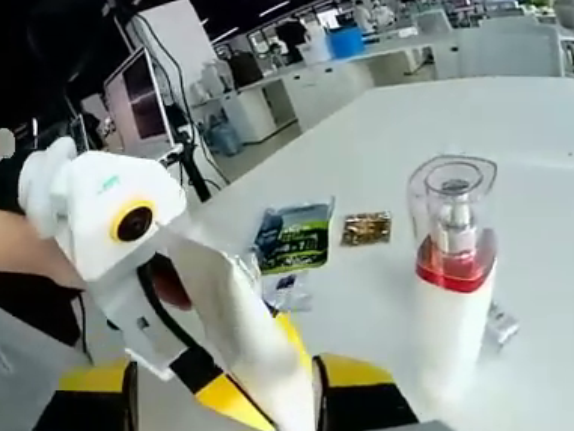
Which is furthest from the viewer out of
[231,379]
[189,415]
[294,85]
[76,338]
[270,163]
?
[294,85]

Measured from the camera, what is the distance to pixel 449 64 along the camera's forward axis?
182.5 centimetres

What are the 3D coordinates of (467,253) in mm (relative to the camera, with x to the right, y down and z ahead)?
(81, 16, 124)

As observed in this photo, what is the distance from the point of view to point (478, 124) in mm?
539

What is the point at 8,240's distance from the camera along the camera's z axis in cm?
17.0

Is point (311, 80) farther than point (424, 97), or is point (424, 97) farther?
point (311, 80)

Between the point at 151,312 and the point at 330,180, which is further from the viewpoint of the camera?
the point at 330,180

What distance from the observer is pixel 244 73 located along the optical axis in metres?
3.452

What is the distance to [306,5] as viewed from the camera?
4.699 meters

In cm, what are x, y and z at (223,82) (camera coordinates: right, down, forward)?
(-73.0, -165.8, 362.8)

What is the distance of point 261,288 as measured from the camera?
0.359 meters

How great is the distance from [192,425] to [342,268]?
0.224m

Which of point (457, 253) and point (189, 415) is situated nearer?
point (457, 253)

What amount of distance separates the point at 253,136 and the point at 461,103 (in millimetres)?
3275

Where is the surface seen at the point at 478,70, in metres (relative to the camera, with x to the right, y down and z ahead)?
(0.709, -0.503, 0.895)

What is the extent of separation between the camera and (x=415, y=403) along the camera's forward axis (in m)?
0.188

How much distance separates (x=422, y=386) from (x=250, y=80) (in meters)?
3.754

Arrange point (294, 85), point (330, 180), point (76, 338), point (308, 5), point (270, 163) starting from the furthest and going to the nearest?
point (308, 5)
point (294, 85)
point (270, 163)
point (330, 180)
point (76, 338)

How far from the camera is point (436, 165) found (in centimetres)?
13.4

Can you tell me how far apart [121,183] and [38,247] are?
0.117 meters

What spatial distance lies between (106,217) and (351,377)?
0.123m

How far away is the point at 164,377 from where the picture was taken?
0.150m

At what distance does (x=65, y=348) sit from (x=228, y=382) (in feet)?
1.066
